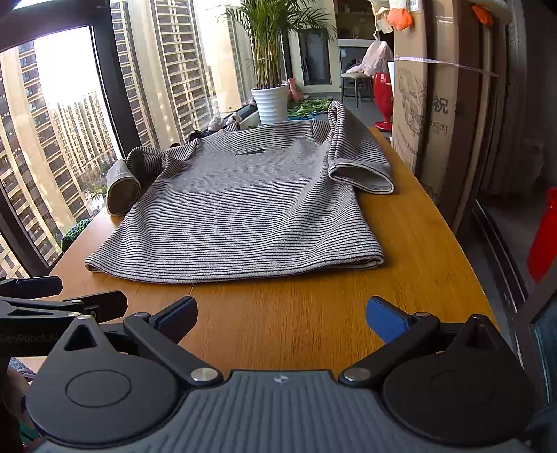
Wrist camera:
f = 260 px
<question>distance camera point x=364, y=99
(Unit: metres)</question>
<answer>3.023 m</answer>
<question>Along the viewing direction, how far away is point x=465, y=193? (Unit: metres)</question>
<answer>0.647 m</answer>
<question>Depth check: which is nearer the camera, point x=221, y=286 or point x=348, y=51?</question>
<answer>point x=221, y=286</answer>
